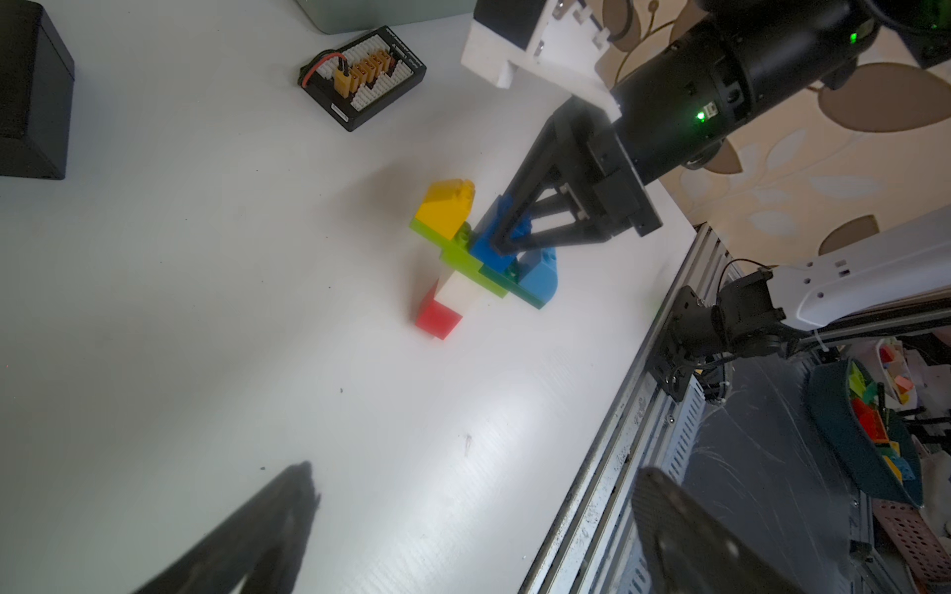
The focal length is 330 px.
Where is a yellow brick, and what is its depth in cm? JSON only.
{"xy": [444, 211], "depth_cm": 24.0}
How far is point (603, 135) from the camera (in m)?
0.173
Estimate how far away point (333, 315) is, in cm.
28.8
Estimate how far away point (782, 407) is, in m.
0.594
